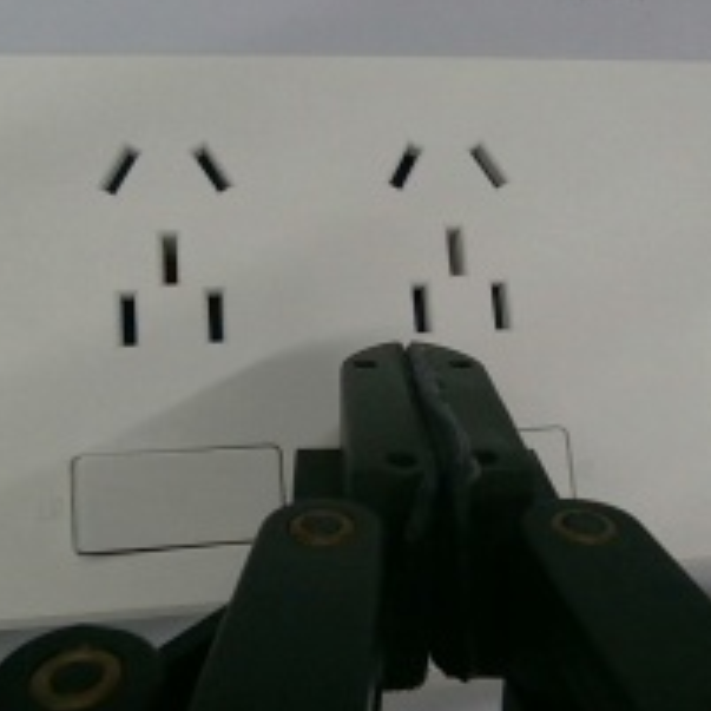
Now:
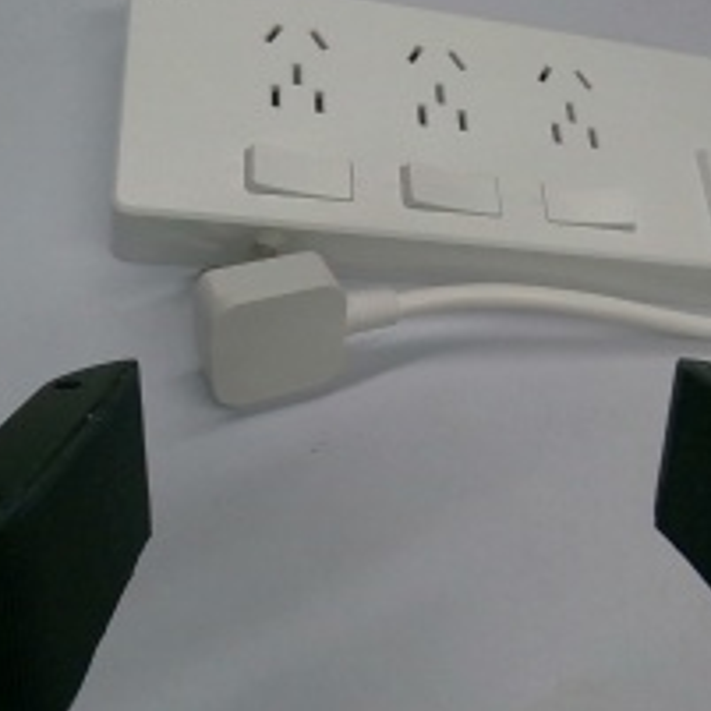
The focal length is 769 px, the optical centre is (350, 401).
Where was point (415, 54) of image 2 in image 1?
[121, 171]
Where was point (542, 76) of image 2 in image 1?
[400, 172]
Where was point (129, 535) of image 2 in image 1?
on the gripper
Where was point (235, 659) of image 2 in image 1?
out of view
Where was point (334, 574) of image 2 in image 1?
out of view
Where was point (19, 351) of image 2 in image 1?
out of view
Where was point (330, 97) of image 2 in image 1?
out of view
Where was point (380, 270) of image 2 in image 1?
hidden
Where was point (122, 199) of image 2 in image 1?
out of view
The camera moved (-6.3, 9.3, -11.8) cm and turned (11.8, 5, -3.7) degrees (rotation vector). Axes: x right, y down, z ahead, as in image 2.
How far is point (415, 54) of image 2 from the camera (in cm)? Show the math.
Same point in image 1: (121, 171)
Lens distortion: small
With the camera's turn undone = (121, 171) rotated by (-11.8, -5, 3.7) degrees = (67, 316)
Parallax in x = 67 - 415 = -348 px
Pixels from centre = 67 - 350 = -283 px
Depth = (focal length · move right - pixels from centre · move ahead) / parallax = (769 · (-6.3) - (-283) · (-11.8)) / (-348) = (-4844.7 - 3339.4) / (-348) = -8184.1 / (-348) = 23.5 cm
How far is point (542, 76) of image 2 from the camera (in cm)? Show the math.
Same point in image 1: (400, 172)
Lens distortion: small
With the camera's turn undone = (400, 172) rotated by (-11.8, -5, 3.7) degrees = (341, 338)
Parallax in y = 338 - 76 = 262 px
Pixels from centre = 338 - 401 = -63 px
Depth = (focal length · move down - pixels from centre · move ahead) / parallax = (769 · 9.3 - (-63) · (-11.8)) / 262 = (7151.7 - 743.4) / 262 = 6408.3 / 262 = 24.5 cm
